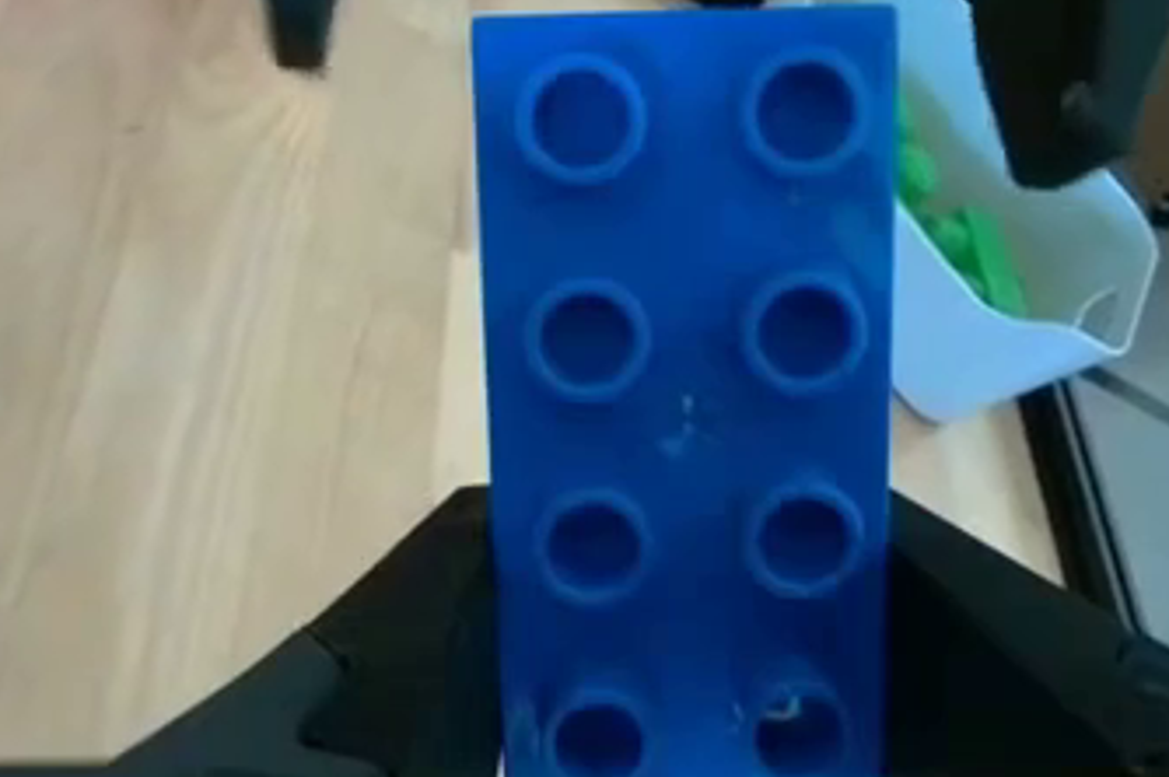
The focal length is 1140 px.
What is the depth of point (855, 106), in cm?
8.4
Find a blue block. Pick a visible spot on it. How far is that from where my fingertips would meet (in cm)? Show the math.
Where the fingertips would meet: pixel (672, 529), depth ≈ 10.9 cm
Blue block: pixel (684, 127), depth ≈ 8.5 cm
Ahead = object depth - fingertip depth = 8.5 - 10.9 = -2.4 cm
Right of the fingertips ≈ -0.1 cm
Down from the fingertips ≈ -3.4 cm
Total distance = √(ahead² + right² + down²) = √((-2.4)² + (-0.1)² + (-3.4)²) = 4.2 cm
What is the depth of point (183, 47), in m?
0.333
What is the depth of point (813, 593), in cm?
8.7
